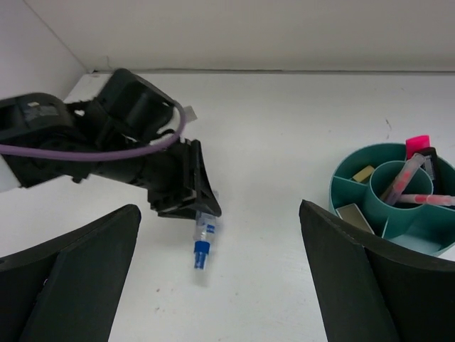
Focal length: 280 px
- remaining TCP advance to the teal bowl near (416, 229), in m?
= 0.096
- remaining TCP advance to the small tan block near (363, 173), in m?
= 0.170
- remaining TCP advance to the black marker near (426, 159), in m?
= 0.133
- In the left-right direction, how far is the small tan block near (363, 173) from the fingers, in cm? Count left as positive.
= -19.6
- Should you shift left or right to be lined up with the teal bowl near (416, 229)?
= right
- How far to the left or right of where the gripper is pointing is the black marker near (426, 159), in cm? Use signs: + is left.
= -23.3
